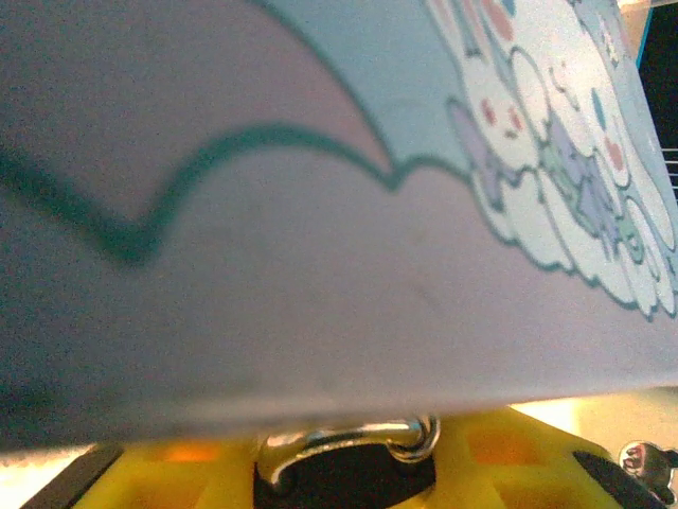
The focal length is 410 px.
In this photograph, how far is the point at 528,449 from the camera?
2.42 inches

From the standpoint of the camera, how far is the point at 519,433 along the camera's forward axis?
6.4cm

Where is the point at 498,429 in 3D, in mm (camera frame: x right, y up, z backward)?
(26, -28, -66)

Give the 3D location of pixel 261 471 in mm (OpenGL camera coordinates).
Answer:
(-11, -31, -58)

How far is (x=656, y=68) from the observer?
2.012 feet

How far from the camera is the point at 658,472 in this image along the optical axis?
33.2cm

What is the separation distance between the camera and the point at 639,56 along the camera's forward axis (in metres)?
0.624

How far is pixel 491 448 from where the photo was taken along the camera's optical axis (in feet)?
0.207

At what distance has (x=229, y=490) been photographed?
0.057 meters

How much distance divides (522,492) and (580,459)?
0.013 meters

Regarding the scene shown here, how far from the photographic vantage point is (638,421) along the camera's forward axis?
1.133 feet

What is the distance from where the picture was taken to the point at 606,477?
0.181 feet

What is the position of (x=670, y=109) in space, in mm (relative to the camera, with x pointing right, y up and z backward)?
(480, 209, -592)
